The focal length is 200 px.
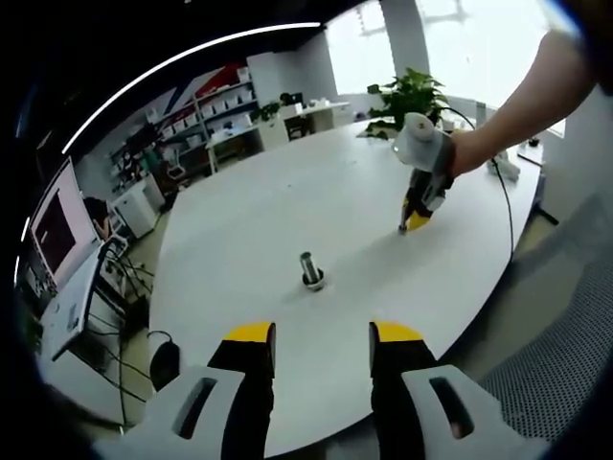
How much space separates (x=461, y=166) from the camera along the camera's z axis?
227 mm

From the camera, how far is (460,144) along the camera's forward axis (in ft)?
0.705

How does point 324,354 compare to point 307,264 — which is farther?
point 307,264

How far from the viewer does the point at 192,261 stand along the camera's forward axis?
429mm

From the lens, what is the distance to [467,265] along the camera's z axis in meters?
0.274

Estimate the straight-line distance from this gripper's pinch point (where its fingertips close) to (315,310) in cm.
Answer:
16.9

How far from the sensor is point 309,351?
23.5 cm

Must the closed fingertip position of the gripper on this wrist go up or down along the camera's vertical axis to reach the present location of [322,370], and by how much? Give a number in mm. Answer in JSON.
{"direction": "down", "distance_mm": 119}

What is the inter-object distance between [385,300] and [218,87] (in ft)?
18.255

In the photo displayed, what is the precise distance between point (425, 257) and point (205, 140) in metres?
5.280

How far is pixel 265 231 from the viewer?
458 millimetres

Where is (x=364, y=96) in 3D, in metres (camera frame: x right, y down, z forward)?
(0.824, -2.534, 3.036)

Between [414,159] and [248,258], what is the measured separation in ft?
1.151

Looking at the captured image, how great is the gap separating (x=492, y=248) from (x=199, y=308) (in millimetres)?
568

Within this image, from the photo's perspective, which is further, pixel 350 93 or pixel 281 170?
pixel 350 93

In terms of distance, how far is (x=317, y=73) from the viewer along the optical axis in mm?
3619

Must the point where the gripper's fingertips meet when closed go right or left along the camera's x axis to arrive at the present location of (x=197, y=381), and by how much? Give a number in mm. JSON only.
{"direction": "left", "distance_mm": 40}

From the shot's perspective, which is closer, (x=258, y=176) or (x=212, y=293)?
(x=212, y=293)

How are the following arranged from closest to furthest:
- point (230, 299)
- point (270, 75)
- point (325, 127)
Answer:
point (230, 299), point (325, 127), point (270, 75)

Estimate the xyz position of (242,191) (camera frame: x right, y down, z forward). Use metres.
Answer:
(-0.275, -0.155, 0.680)

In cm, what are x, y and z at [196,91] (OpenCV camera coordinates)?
(-300.7, -349.8, 334.9)

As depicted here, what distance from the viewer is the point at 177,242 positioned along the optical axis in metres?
0.514

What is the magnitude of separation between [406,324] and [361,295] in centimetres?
8.0

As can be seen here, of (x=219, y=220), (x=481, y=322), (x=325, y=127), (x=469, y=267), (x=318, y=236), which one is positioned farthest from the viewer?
(x=325, y=127)

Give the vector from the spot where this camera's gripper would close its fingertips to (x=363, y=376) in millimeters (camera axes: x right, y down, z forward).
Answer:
(55, 119, 72)

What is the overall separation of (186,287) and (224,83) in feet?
17.662

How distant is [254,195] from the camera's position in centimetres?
62.2
